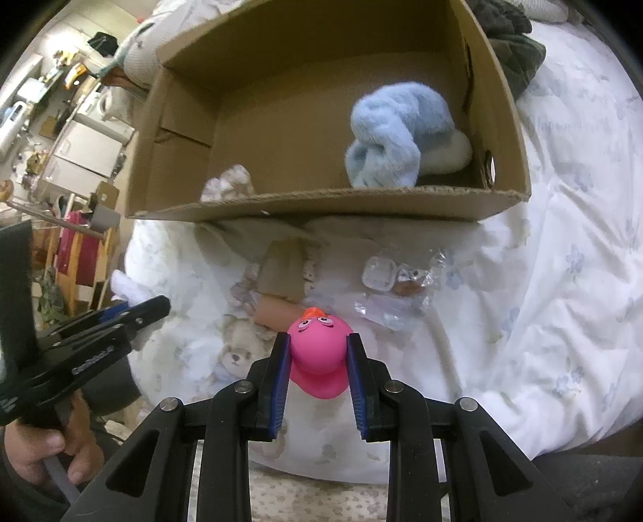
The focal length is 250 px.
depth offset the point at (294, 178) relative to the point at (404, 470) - 17 centimetres
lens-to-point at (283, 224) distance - 20 centimetres
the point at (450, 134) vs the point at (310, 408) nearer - The point at (450, 134)
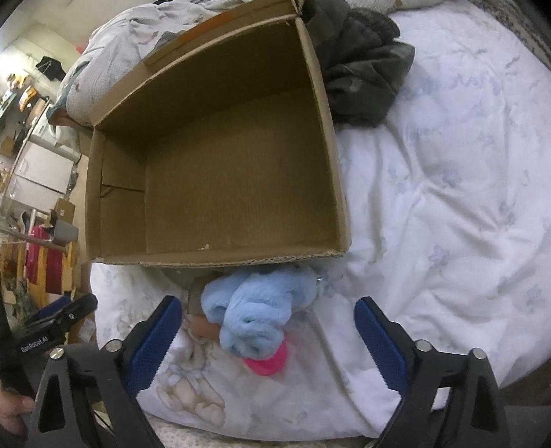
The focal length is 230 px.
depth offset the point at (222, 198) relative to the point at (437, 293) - 10 centimetres
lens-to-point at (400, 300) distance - 16 centimetres
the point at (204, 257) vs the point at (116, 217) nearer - The point at (204, 257)
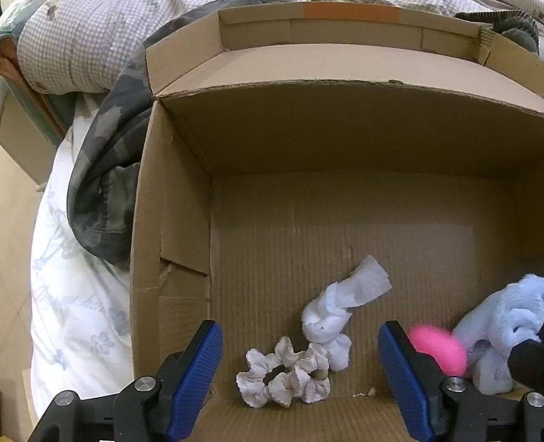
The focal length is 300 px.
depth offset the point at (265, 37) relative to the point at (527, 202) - 8 centimetres
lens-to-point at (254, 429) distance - 14 centimetres
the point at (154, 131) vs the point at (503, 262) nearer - The point at (154, 131)
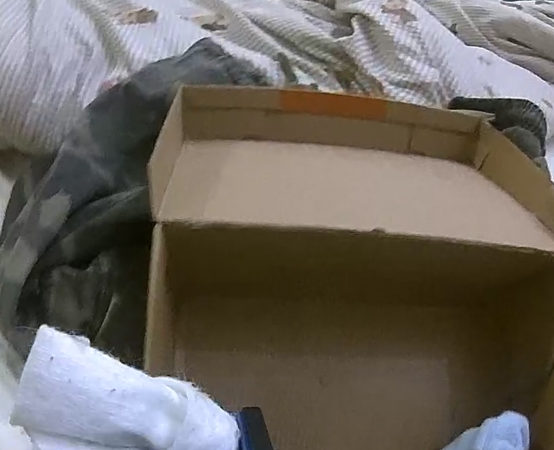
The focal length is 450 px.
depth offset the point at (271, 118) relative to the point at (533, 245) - 13 centimetres
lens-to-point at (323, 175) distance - 33 centimetres
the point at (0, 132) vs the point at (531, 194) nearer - The point at (531, 194)
